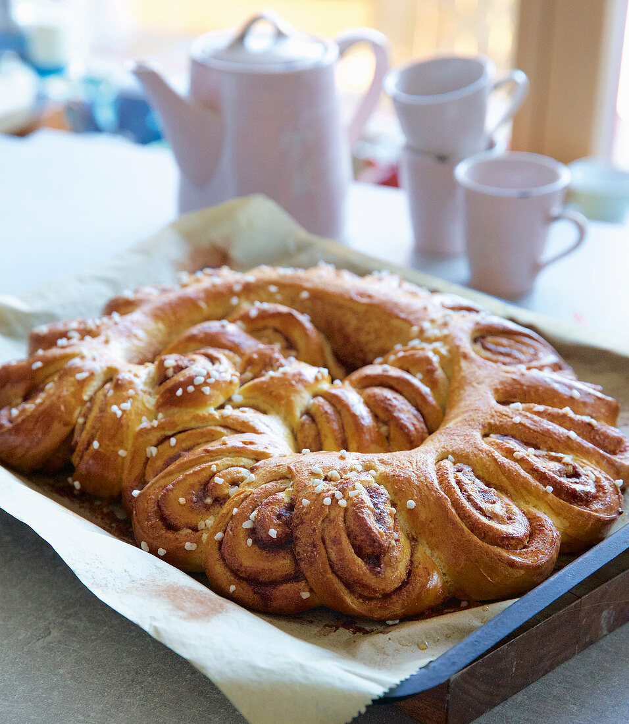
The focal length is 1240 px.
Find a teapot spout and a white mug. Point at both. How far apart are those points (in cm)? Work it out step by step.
Teapot spout: at (185, 125), depth ≈ 103.6 cm
White mug: at (512, 218), depth ≈ 99.0 cm
Gap in the image plane ≈ 27.8 cm
Depth gap = 103.6 - 99.0 = 4.6 cm
Straight-line distance = sqrt(gap in the image plane^2 + depth gap^2) = sqrt(27.8^2 + 4.6^2) = 28.2 cm
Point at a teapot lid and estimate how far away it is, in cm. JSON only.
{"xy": [270, 46], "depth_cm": 102.6}
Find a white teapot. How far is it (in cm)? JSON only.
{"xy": [267, 120], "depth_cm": 102.2}
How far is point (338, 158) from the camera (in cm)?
107.0
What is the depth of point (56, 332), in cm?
89.3
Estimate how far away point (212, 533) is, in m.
0.757
